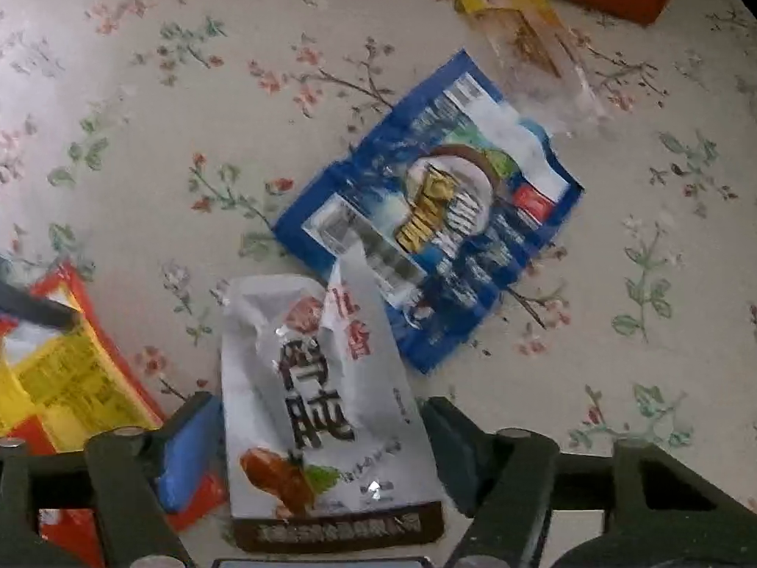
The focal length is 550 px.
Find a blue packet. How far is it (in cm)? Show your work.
Position in the image: (456, 189)
Edge pixels: (364, 138), (509, 284)
Span in the image = √((509 - 364)² + (284 - 138)²) = 206 px
True span ≈ 6.7 cm
Distance from the camera = focal length · true span / span in the image = 550 · 6.7 / 206 = 17.9 cm
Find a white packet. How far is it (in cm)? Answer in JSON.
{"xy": [330, 462], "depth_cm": 15.0}
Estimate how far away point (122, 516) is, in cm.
6.6
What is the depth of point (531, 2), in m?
0.209
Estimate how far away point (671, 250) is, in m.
0.171
